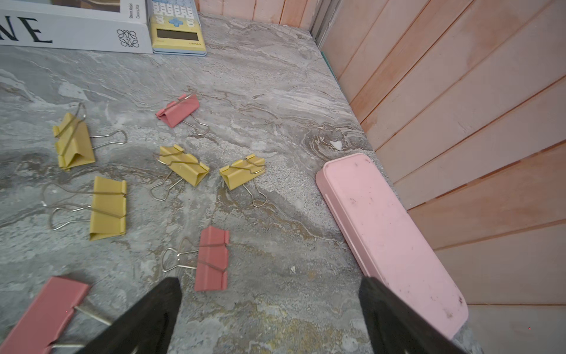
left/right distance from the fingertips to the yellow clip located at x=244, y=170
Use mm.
33 left
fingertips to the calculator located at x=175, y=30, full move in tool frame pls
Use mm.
159 left / 140 up / 323 forward
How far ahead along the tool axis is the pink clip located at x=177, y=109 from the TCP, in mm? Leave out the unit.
194
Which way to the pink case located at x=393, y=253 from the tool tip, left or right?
right
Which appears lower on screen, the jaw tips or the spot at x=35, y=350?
The spot at x=35, y=350.
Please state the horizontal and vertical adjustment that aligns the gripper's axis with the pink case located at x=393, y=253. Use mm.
138 right / 87 down
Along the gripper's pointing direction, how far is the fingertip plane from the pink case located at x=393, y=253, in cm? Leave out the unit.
10.2
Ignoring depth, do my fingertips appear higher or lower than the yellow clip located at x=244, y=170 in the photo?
Lower.
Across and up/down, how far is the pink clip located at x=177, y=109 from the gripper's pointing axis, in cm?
12.0 left / 4.4 up
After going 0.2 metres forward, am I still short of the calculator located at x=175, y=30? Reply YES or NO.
YES.
